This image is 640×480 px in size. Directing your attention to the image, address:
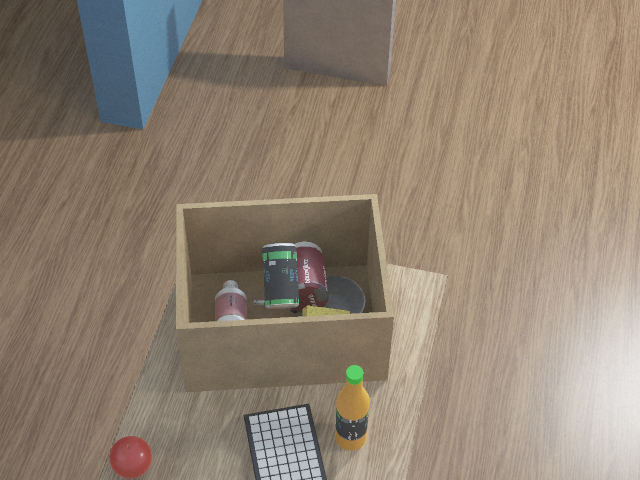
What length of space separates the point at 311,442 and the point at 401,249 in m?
1.345

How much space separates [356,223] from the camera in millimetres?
2385

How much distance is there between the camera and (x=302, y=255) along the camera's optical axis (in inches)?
92.60

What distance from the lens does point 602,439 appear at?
3.093 m

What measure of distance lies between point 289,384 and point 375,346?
0.668ft

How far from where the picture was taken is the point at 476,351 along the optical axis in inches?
128.44

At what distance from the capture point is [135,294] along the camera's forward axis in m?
3.374

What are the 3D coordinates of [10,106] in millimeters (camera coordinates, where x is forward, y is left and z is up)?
(3845, 1019, 440)

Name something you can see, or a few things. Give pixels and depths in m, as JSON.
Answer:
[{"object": "can", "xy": [280, 276], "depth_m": 2.243}]

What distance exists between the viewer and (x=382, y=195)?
11.872 ft

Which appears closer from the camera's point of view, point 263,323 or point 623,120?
point 263,323

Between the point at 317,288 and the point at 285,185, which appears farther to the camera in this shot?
the point at 285,185

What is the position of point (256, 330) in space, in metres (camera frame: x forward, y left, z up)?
(2.152, 0.117, -0.167)

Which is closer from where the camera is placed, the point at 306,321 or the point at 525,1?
the point at 306,321

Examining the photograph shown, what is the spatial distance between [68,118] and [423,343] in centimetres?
186.9

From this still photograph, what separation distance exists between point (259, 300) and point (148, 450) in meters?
0.421

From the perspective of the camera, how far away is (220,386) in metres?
2.294

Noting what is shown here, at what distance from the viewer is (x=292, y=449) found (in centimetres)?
220.6
